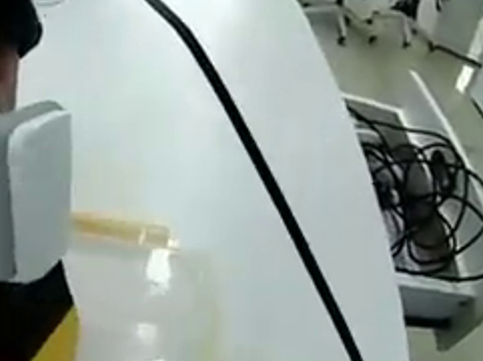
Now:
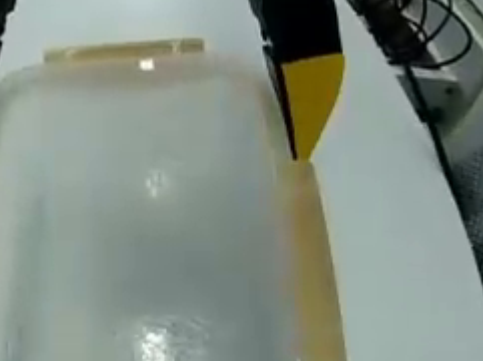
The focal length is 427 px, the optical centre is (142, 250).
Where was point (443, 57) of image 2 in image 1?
[468, 272]
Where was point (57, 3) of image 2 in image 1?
[82, 166]
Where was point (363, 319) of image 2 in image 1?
out of view
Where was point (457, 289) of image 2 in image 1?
out of view
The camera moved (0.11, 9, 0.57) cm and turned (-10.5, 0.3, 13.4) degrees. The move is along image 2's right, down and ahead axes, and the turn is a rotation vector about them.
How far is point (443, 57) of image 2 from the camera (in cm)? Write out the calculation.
Match in image 1: (468, 272)
Lens distortion: too large to triangulate
Depth by eye ≈ 35.9 cm
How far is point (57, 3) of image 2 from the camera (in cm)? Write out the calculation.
Match in image 1: (82, 166)
Lens distortion: too large to triangulate
Depth by eye ≈ 29.3 cm
